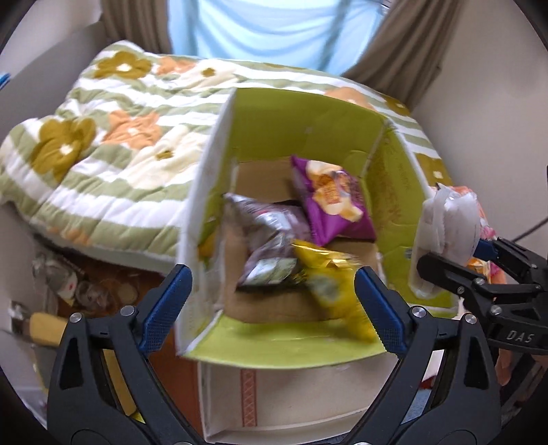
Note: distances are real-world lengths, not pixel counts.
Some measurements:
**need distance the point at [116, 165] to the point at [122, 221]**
Taking depth into account, the point at [116, 165] and the point at [122, 221] are 20.9 cm apart.

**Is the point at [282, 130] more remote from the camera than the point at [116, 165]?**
No.

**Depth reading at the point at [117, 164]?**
By my estimate, the point at [117, 164] is 49.8 cm from the camera.

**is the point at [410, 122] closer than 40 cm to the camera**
No.

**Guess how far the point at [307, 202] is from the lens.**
Looking through the camera, the point at [307, 202] is about 25.8 cm away.

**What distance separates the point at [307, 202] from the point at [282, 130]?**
Measured point to point, the point at [307, 202] and the point at [282, 130] are 12.7 cm apart.

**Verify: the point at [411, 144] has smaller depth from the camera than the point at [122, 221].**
No.

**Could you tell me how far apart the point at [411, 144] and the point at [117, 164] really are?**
Straight-line distance, the point at [411, 144] to the point at [117, 164]: 121.0 cm.

